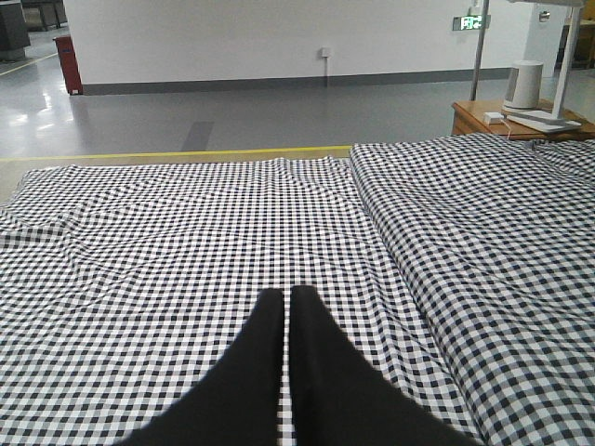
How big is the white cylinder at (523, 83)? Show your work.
Physical span ~ 18.4 cm
Endpoints: (520, 109), (526, 61)
Apparent span = sqrt((526 - 520)**2 + (109 - 61)**2) = 48 px
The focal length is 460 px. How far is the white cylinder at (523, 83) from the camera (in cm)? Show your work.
Distance = focal length * physical span / apparent span = 460 * 18.4 / 48 = 176.3 cm
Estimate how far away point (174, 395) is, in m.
0.660
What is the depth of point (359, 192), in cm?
122.9
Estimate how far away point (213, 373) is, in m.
0.077
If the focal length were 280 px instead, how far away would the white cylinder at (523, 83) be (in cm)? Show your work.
Distance = focal length * physical span / apparent span = 280 * 18.4 / 48 = 107.3 cm
